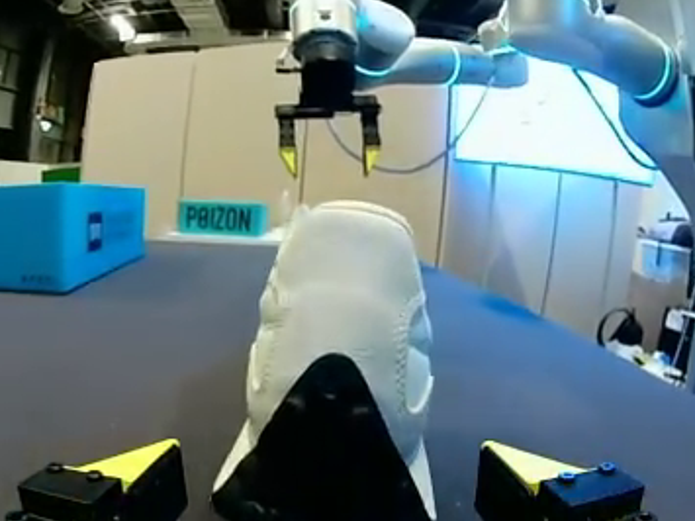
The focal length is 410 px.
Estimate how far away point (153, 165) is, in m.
2.370
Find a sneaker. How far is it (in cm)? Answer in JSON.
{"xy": [337, 322], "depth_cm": 12.3}
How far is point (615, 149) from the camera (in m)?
1.549
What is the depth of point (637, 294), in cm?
238.7
